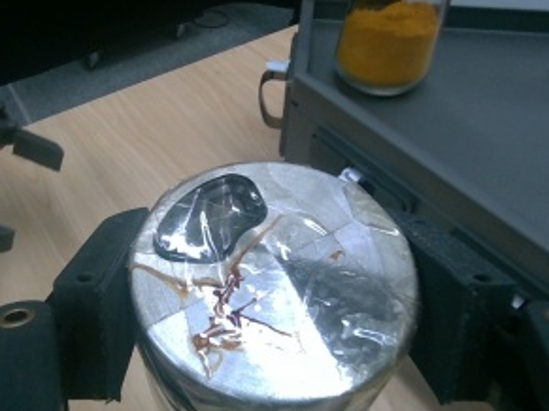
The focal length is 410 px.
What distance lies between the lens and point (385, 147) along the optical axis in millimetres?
244

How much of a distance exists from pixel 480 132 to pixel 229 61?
38.0 cm

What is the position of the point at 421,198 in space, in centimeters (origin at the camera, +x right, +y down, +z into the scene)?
(8.1, -0.4, 24.1)

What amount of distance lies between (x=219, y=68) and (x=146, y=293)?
1.749 feet

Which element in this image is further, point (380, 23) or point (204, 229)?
point (380, 23)

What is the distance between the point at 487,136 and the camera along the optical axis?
0.291m

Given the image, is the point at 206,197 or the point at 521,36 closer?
the point at 206,197

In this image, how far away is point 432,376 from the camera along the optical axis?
0.082m

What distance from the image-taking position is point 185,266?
7.4 centimetres

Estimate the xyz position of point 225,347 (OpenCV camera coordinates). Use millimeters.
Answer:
(-8, 23, 65)

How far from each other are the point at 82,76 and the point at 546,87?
167.2 cm

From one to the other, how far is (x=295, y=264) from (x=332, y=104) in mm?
197

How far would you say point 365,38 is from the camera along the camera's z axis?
0.266 m

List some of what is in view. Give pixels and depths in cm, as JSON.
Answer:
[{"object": "tray wall", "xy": [414, 163], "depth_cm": 23.6}]

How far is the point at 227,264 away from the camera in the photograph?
7.5 centimetres

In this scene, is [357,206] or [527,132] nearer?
[357,206]

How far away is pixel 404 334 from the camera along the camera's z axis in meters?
0.070

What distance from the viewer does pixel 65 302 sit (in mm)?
64
